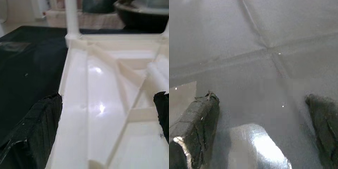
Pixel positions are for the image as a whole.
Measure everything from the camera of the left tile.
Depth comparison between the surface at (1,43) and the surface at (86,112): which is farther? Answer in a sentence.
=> Of the surface at (1,43) and the surface at (86,112), the one farther from the camera is the surface at (1,43).
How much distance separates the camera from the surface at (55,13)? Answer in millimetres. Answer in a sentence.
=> The camera sees the surface at (55,13) at a depth of 936 millimetres.
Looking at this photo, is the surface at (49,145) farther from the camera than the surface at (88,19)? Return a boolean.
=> false
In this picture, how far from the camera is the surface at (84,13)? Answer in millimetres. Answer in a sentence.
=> The range from the camera to the surface at (84,13) is 905 millimetres.
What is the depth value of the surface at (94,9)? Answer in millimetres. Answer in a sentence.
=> From where the picture was taken, the surface at (94,9) is about 899 millimetres away.
